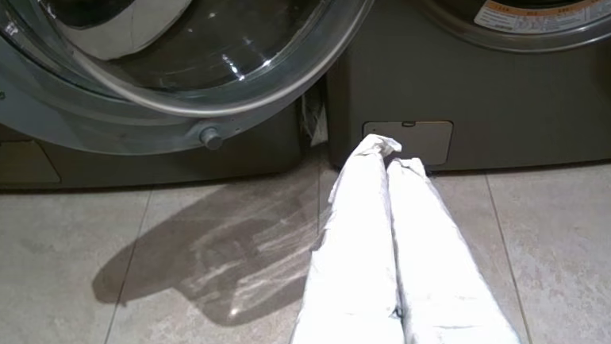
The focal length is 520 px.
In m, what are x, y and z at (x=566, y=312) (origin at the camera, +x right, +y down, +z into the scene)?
(0.427, 0.228, 0.798)

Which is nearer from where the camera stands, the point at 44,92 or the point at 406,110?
the point at 44,92

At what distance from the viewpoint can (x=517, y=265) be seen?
0.867m

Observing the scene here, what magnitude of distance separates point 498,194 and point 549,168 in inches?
5.36

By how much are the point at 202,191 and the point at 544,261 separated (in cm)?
65.8

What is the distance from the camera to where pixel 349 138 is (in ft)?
3.139

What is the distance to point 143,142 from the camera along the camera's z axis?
61.6 centimetres

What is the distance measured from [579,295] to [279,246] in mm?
522

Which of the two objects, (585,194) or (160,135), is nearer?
(160,135)

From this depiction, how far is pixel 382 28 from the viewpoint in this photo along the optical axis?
792 millimetres

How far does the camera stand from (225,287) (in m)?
0.880

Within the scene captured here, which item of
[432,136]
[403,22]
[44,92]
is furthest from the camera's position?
[432,136]

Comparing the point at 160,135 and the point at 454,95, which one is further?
the point at 454,95

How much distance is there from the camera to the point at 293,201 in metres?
1.005

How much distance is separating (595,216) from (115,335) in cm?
87.7

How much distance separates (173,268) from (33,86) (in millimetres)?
478

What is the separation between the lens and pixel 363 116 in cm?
91.7

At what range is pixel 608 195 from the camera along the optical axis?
3.153 ft

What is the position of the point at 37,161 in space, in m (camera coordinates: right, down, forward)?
(-0.491, -0.019, 0.973)

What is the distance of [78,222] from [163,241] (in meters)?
0.176

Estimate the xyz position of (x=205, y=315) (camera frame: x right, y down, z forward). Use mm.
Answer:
(-165, 235, 847)

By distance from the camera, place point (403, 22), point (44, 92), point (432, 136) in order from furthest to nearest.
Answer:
point (432, 136)
point (403, 22)
point (44, 92)

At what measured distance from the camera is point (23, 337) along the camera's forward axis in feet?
2.756
